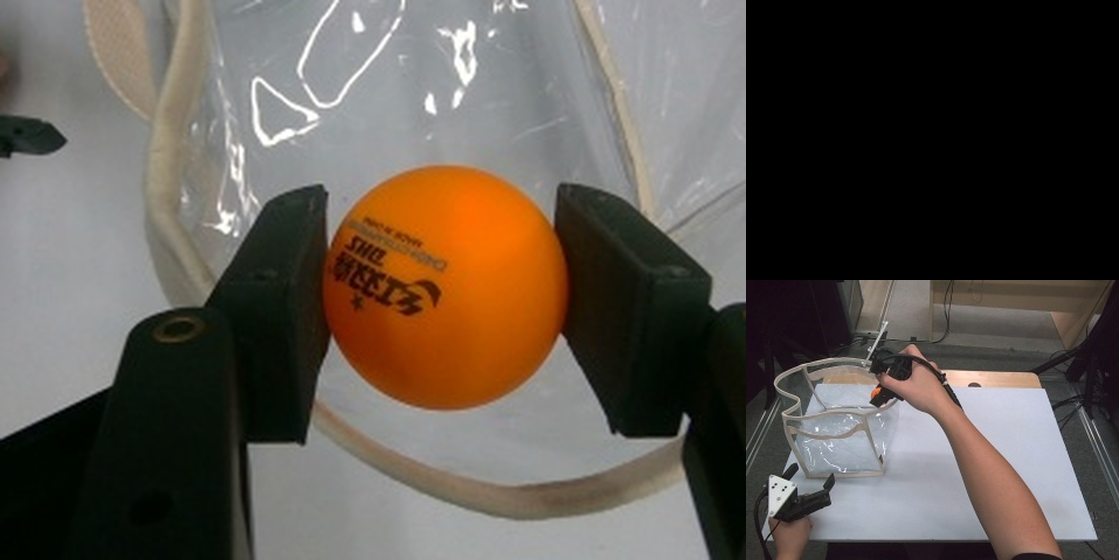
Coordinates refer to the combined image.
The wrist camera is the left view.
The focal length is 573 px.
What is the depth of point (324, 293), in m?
0.098
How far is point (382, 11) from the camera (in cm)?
34.2
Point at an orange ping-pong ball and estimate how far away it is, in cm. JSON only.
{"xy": [445, 287], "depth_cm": 8.7}
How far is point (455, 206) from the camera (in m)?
0.093
